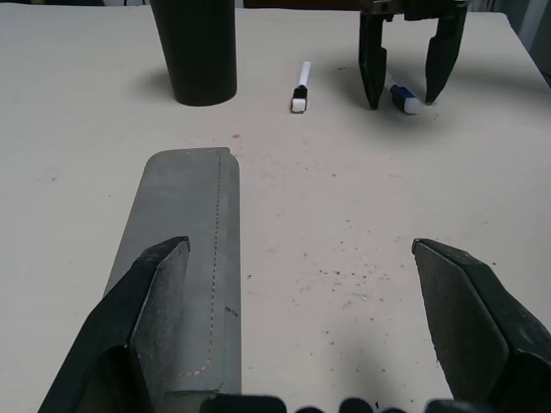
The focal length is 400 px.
A string stretched from the surface at (70,343) to the surface at (118,125) would measure 0.211 m.
The Euclidean distance from the surface at (160,216) to the surface at (462,117) measures 0.252 m.
Measured from the camera, the surface at (70,343) is 0.167 m away.
The estimated depth of the surface at (233,24) from the camera is 0.331 m.
The real-world distance between the surface at (342,245) and the surface at (233,24) is approximately 0.224 m.
